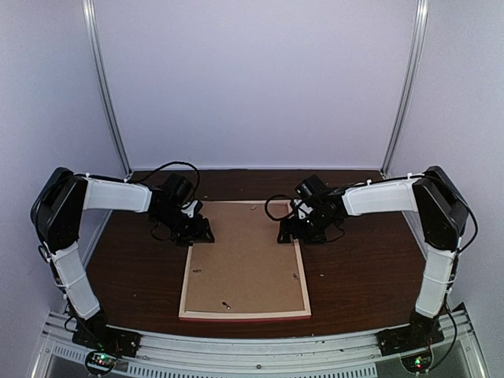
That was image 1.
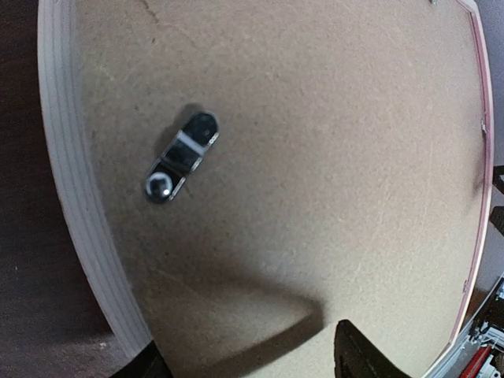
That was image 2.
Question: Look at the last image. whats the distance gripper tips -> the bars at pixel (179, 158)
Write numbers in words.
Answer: Seventy-two millimetres.

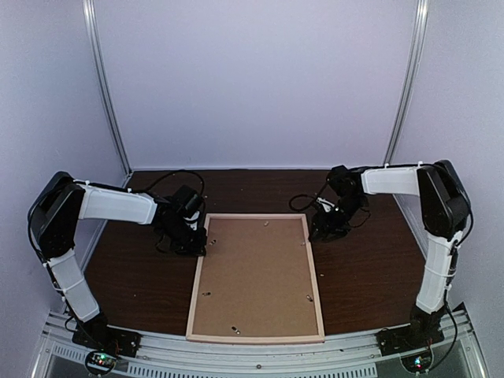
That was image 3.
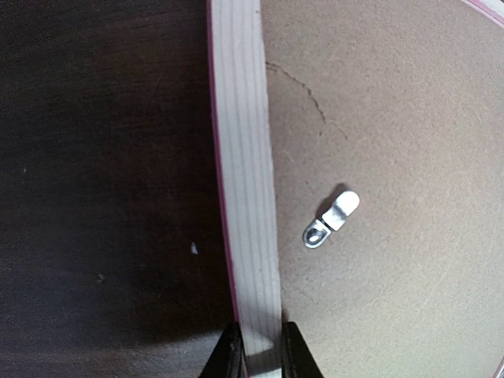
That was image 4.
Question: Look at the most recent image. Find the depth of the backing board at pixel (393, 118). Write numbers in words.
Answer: One hundred millimetres.

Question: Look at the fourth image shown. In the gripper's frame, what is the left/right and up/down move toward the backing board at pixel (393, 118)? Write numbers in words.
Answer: Right by fifty-seven millimetres, up by seventy-six millimetres.

